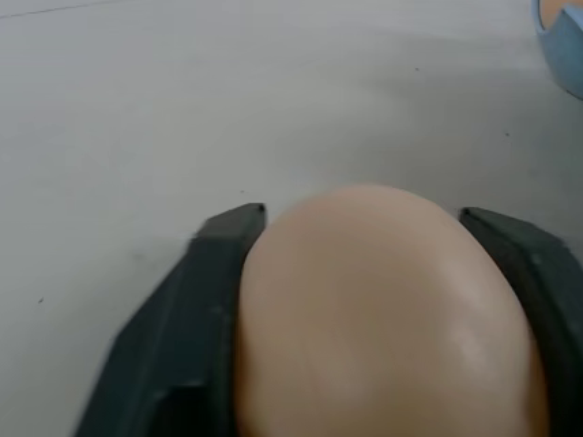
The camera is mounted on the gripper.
Camera-to-pixel (x=369, y=229) range? -> 7.2 cm
What depth does the camera see the egg at (x=388, y=350) at? -> 6.2 cm
how far away is pixel (x=303, y=407) from the camera in this shot -> 6.2 cm
Report the point-to-point distance between the egg at (x=388, y=350) and pixel (x=254, y=149). -> 8.4 cm
pixel (x=398, y=123) or pixel (x=548, y=306) nearer to camera -> pixel (x=548, y=306)
Distance from camera: which is greater, pixel (x=331, y=90) or pixel (x=270, y=302)? -> pixel (x=331, y=90)
